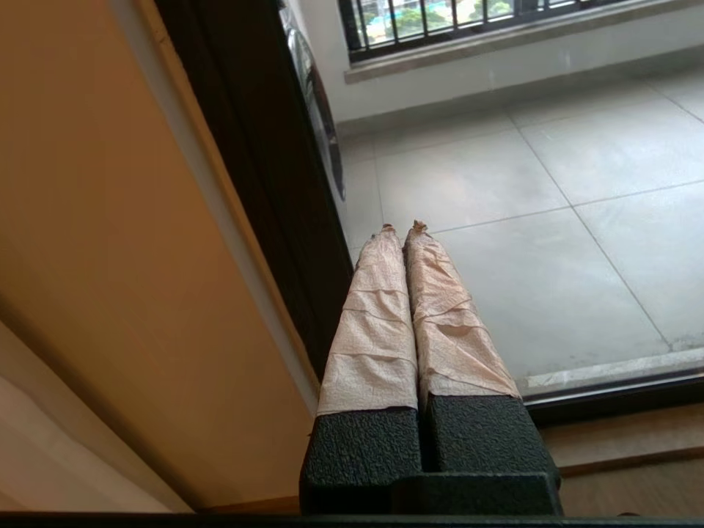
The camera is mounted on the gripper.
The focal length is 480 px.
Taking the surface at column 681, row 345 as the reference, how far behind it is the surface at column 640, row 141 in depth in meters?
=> 0.629 m
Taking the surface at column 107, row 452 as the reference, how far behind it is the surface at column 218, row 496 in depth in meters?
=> 0.232 m
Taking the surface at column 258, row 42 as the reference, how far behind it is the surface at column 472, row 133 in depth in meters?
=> 1.640 m
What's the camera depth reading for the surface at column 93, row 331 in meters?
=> 0.737 m
